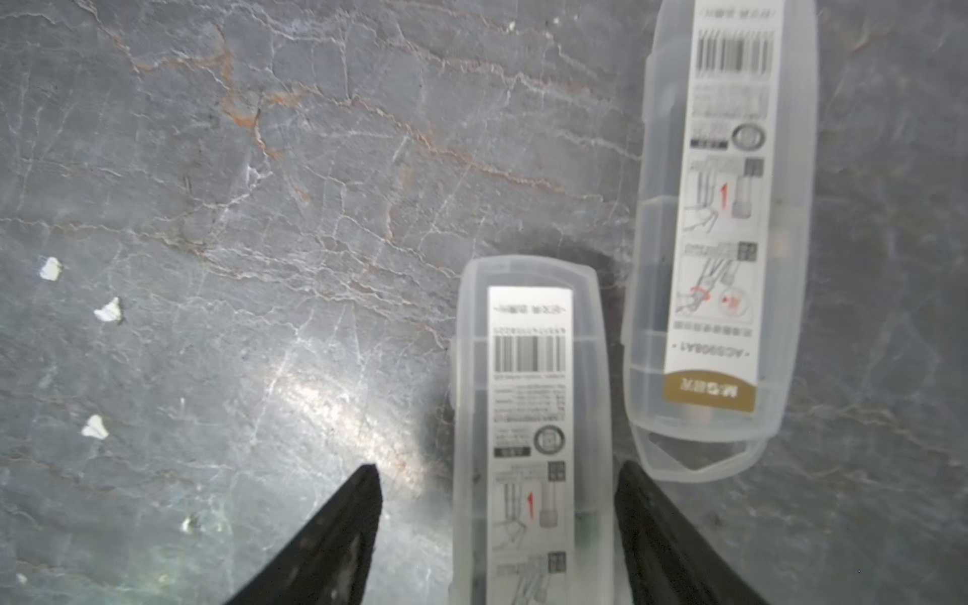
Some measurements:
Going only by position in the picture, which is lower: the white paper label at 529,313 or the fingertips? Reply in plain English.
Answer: The fingertips are lower in the picture.
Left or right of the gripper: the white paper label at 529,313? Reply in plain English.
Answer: Right.
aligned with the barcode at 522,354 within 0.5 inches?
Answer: No.
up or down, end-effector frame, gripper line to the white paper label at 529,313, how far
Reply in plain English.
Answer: Nudge it 1.5 inches up.
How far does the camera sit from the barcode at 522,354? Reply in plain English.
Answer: Roughly 3.9 inches from the viewpoint.
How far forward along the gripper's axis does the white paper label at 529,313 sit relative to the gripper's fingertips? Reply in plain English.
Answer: Around 1.0 inches forward.
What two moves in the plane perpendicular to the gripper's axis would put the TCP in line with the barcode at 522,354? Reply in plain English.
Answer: Move 0.3 inches right and 1.1 inches up.
